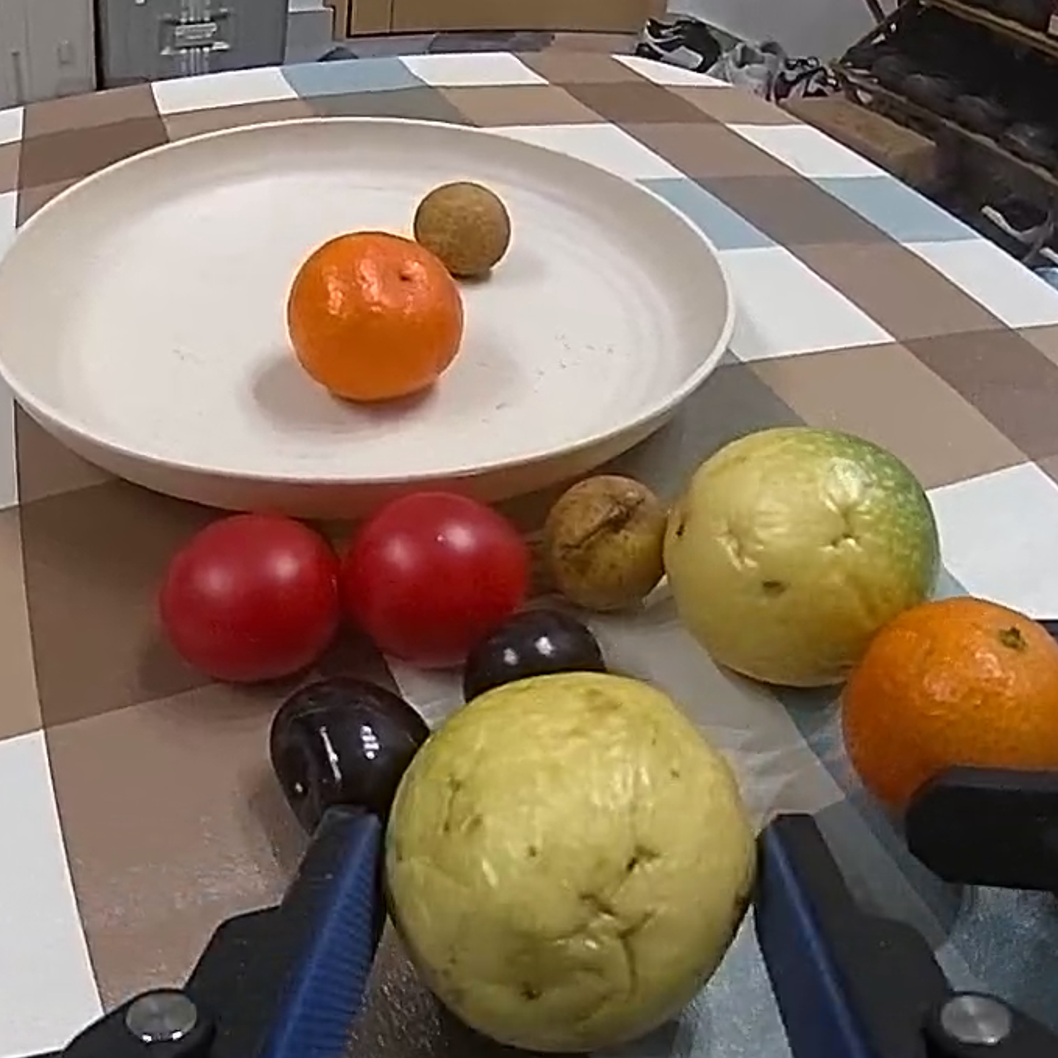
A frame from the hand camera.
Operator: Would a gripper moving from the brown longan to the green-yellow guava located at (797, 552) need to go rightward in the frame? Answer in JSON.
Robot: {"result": "yes"}
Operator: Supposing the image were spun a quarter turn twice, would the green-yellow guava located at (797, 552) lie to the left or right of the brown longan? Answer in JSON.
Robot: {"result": "left"}
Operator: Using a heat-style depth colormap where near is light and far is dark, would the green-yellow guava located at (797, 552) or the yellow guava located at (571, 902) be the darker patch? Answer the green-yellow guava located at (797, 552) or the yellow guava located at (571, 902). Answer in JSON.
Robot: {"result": "the green-yellow guava"}
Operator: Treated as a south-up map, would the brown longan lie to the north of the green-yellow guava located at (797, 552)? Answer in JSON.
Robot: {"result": "no"}
